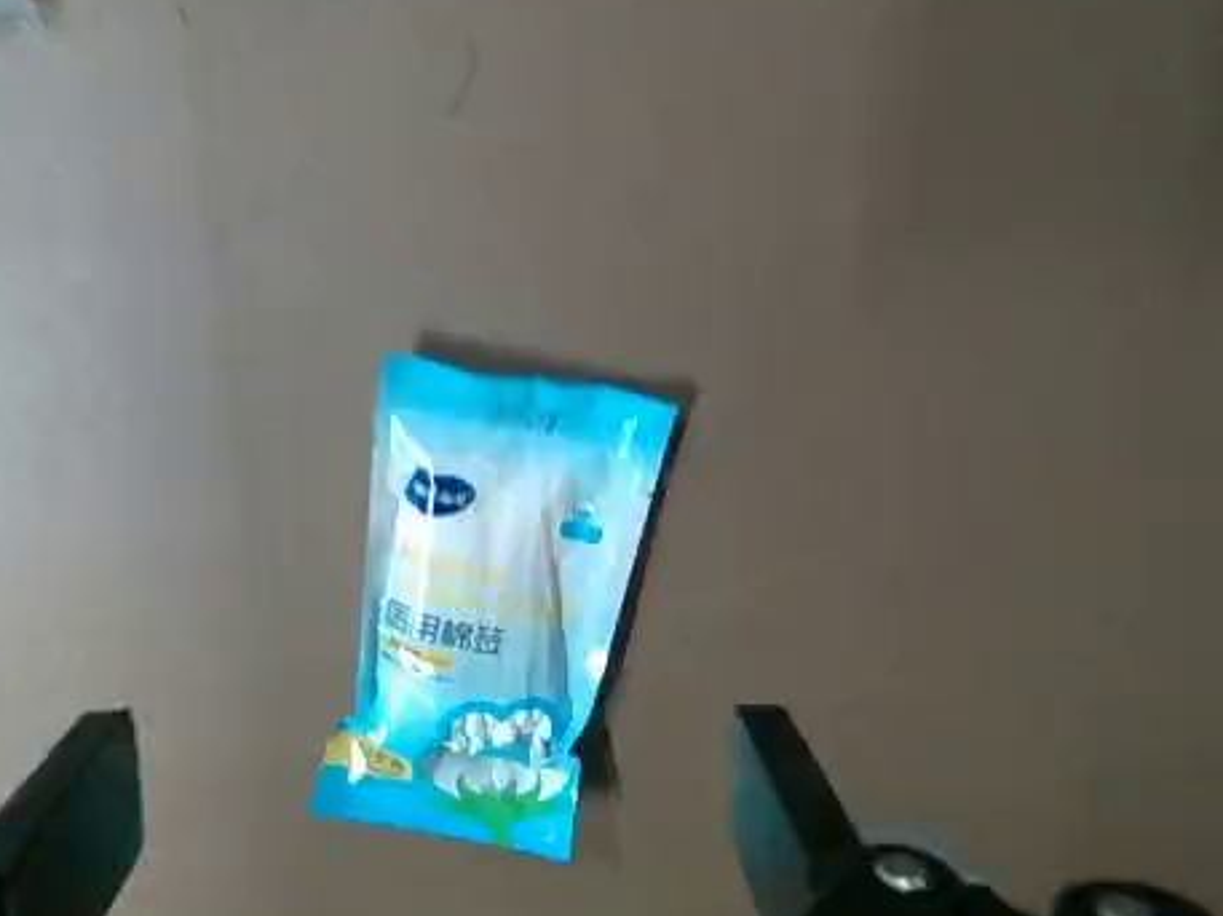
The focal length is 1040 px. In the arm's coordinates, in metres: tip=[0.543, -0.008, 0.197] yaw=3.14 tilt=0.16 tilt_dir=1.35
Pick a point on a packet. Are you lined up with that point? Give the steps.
Packet: at (512, 483)
Spot straight below the gripper: (497, 367)
Error right in the image ≈ 0.005 m
Error up in the image ≈ -0.038 m
Image right, in the arm's axes = (cos(yaw), sin(yaw)) = (cos(3.14), sin(3.14)) = (-1.000, 0.002)
Image up, in the arm's axes = (-sin(yaw), cos(yaw)) = (-0.002, -1.000)
Move = error right × image right + error up × image up = 0.005 × (-1.000, 0.002) + (-0.038) × (-0.002, -1.000) = (-0.005, 0.038) m
Target = tip + move = (0.543, -0.008) + (-0.005, 0.038) = (0.538, 0.030) m
Distance to move = √((-0.005)² + 0.038²) = 0.038 m
Lined up (within 0.02 m)? 0.038 ≥ 0.02, so no
